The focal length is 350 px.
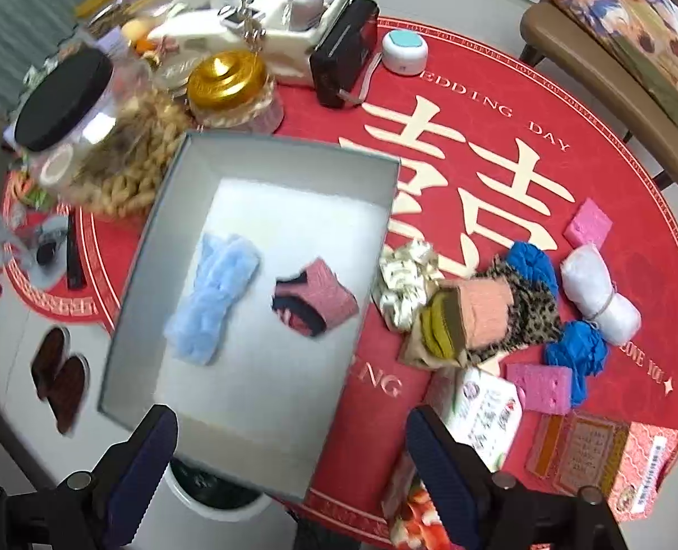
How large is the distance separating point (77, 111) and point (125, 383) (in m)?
0.25

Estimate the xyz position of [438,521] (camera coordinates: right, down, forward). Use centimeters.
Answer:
(8.4, 18.3, 20.7)

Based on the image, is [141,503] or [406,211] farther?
[406,211]

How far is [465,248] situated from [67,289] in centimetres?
60.4

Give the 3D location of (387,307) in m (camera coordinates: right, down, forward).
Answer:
(0.045, 0.030, 0.316)

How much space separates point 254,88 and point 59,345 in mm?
938

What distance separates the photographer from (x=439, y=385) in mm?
279

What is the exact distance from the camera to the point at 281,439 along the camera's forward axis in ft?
1.02

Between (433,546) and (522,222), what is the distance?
33.8 cm

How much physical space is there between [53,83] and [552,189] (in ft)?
1.78

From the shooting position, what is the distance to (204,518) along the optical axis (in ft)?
2.24

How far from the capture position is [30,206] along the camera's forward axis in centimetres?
47.5

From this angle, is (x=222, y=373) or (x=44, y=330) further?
(x=44, y=330)

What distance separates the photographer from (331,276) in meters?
0.31

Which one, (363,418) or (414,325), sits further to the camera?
(363,418)

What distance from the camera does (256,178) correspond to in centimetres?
37.3

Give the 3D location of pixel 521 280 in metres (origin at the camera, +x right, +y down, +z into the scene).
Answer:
(0.165, 0.000, 0.280)

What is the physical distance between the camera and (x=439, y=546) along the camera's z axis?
200 mm

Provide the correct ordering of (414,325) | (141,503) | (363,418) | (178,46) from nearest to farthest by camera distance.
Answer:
(141,503), (414,325), (363,418), (178,46)

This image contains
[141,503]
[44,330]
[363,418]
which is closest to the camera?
[141,503]

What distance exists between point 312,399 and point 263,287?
0.12 m

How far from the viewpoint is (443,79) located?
0.41 metres

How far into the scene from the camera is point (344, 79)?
36.1cm
